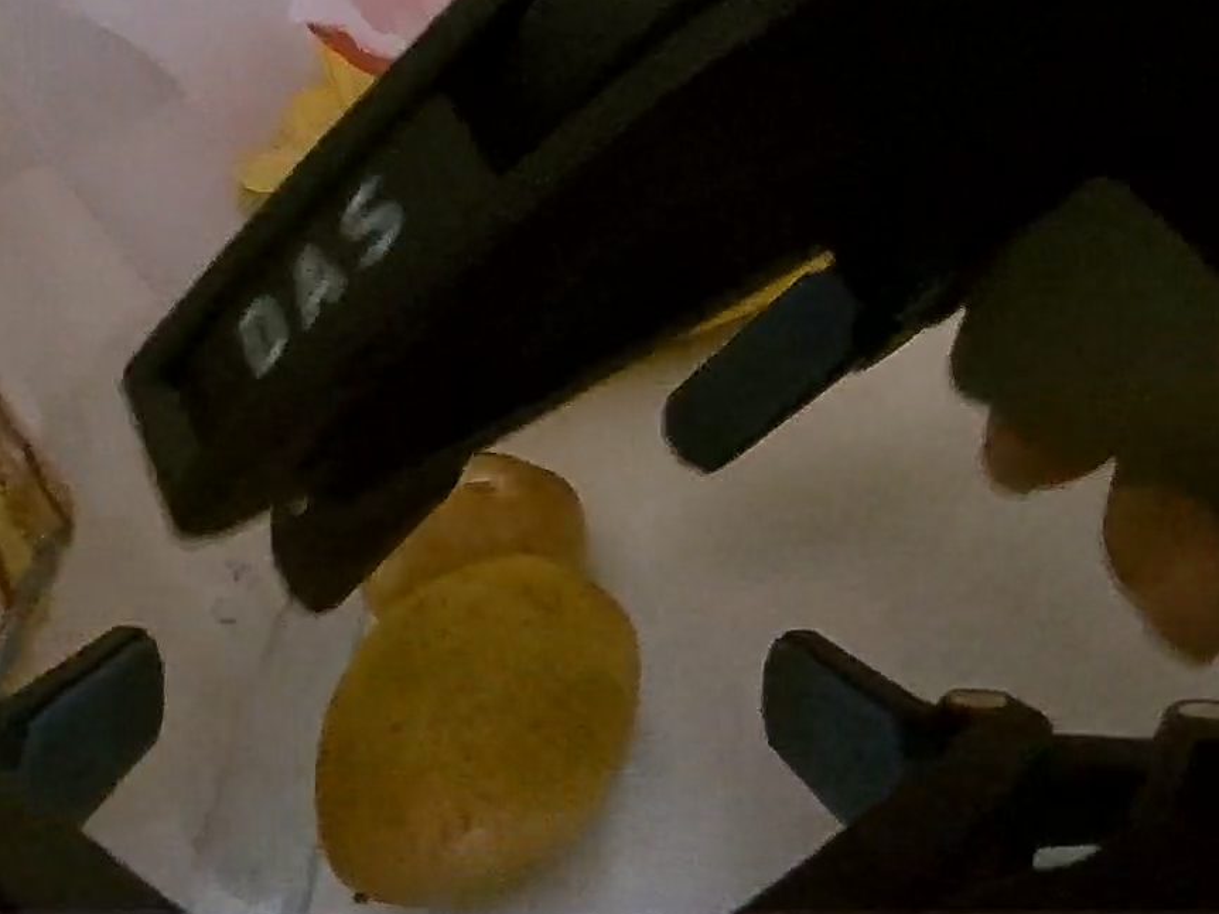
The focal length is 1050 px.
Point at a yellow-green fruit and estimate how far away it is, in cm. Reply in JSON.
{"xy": [478, 725], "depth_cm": 16.4}
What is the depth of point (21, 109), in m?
0.210
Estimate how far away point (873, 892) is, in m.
0.063
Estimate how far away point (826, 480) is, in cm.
22.8
